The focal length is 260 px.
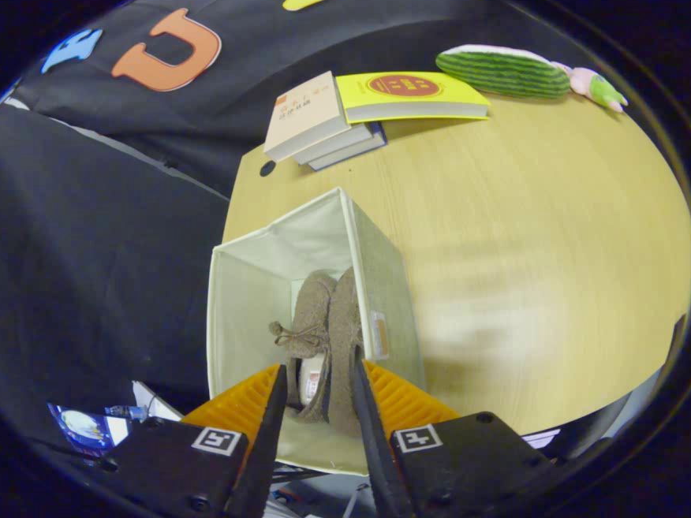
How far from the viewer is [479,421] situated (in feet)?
0.218

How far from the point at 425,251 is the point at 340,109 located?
1.022 ft

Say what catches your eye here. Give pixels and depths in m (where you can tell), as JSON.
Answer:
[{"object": "green striped plush", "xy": [503, 72]}, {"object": "wooden table", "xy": [516, 236], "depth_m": 0.300}, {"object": "cream fabric storage box", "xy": [236, 307], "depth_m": 0.310}, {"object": "yellow book", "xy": [409, 94], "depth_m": 0.366}]

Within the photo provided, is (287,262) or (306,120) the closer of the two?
(287,262)

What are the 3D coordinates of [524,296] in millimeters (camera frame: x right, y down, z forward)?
(228, 51, 269)

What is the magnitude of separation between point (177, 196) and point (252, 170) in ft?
1.289

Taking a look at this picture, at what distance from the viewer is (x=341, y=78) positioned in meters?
0.430

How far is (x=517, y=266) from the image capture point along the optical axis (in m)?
0.287

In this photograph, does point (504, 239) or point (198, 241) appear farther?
point (198, 241)

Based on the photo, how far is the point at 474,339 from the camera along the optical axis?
0.923ft

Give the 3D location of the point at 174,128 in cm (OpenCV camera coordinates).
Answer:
(-58.6, -55.0, 65.8)

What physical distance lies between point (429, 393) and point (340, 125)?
49.0cm

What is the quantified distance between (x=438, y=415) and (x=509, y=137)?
49.5cm

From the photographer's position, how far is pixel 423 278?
1.141 feet

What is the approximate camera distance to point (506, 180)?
0.331 m

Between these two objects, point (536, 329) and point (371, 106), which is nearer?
point (536, 329)

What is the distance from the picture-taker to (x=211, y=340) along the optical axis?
0.852 ft

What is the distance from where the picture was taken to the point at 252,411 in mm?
85
